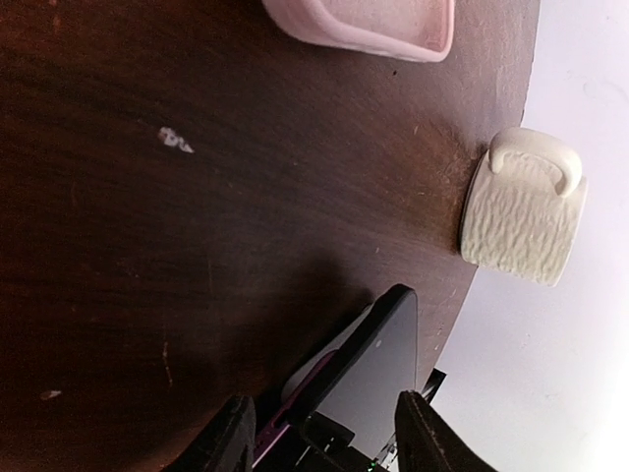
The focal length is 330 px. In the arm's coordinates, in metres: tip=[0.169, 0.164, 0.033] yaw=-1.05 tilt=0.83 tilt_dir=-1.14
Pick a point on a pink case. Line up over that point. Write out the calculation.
Pink case: pixel (411, 29)
Where the gripper would land: (304, 396)
Offset right in the image ~ 0.050 m
Offset up in the image ~ 0.106 m
Image right, in the arm's axes = (cos(yaw), sin(yaw)) = (cos(-1.05), sin(-1.05)) = (0.498, -0.867)
Image up, in the arm's axes = (-sin(yaw), cos(yaw)) = (0.867, 0.498)
Move = offset right * image right + offset up * image up = 0.050 * (0.498, -0.867) + 0.106 * (0.867, 0.498) = (0.117, 0.009) m
New position = tip + move = (0.169, 0.164) + (0.117, 0.009) = (0.286, 0.173) m
Distance to move = sqrt(0.117**2 + 0.009**2) = 0.117 m
Lined up already (within 0.02 m)? 0.117 >= 0.02, so no
